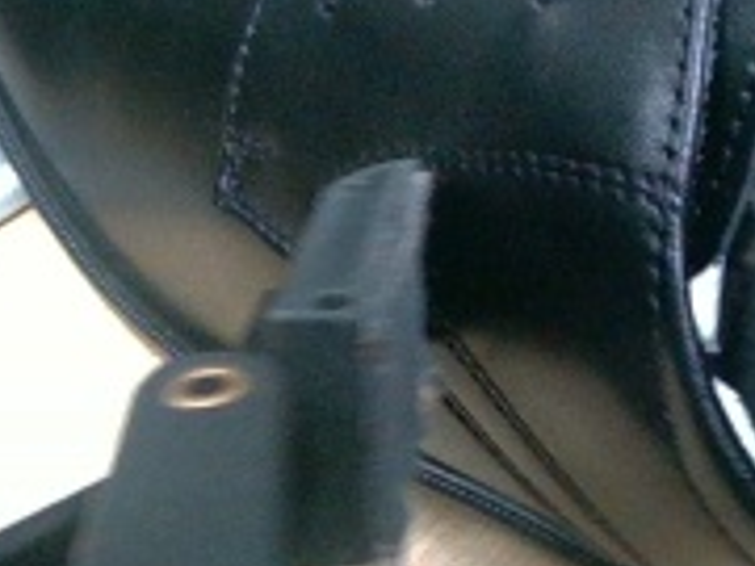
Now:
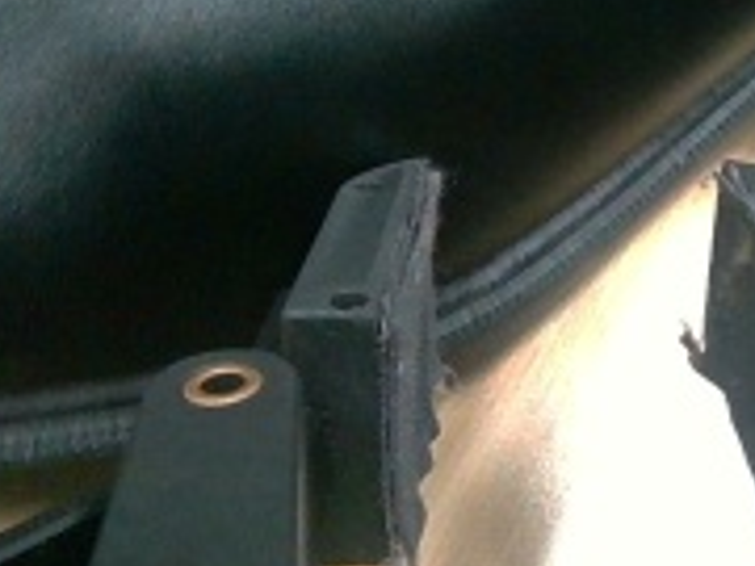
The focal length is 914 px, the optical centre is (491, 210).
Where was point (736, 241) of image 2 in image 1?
on the gripper
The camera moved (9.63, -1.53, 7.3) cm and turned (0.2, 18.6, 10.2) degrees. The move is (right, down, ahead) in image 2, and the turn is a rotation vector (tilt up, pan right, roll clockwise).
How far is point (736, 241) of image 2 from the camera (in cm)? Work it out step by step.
Same point in image 1: it moves with the camera, so can't triangulate
Estimated depth ≈ 9.6 cm
